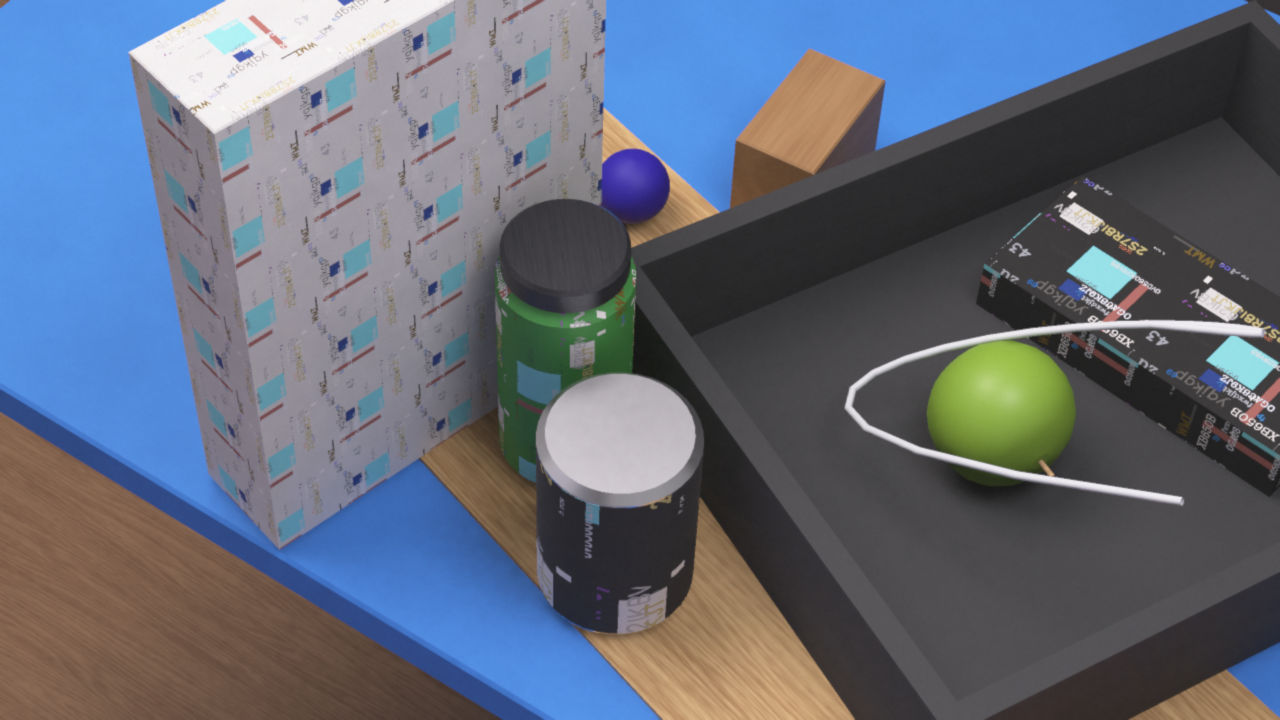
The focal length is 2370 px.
Looking through the camera, the ball seen at [634, 185] is about 1.233 meters away.
Looking at the can seen at [617, 501] and the block seen at [807, 126], what sits nearer the lens is the can.
The surface at [931, 418] lies at roughly 1.133 meters from the camera.
From the lens, the surface at [861, 437] is about 1.173 meters away.
The camera sees the surface at [401, 383] at a depth of 1.107 meters.
Between the surface at [954, 686] and the surface at [1237, 104], the one more in the foreground is the surface at [954, 686].
